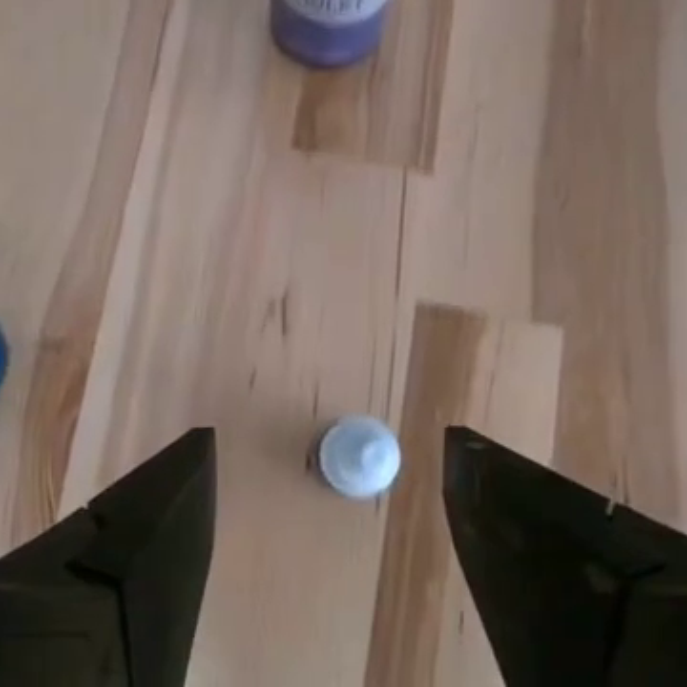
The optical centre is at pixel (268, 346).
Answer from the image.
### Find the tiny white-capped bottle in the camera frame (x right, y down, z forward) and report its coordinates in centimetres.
[1.8, 2.4, 13.1]

